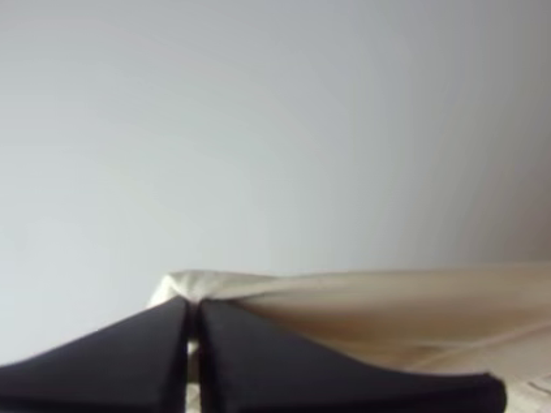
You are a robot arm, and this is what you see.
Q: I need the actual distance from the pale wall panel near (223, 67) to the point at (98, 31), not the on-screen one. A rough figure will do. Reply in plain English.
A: Estimated: 7 inches.
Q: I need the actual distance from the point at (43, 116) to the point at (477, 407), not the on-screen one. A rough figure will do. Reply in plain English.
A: Estimated: 25 inches.
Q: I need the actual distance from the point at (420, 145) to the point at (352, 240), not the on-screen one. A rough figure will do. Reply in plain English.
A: Estimated: 7 inches.
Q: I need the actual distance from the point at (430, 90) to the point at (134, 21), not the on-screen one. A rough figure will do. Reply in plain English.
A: Estimated: 18 inches.
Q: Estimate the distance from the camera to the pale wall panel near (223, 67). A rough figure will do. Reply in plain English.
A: 24 inches, roughly.
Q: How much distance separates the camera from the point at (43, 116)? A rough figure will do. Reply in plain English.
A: It's about 22 inches away.
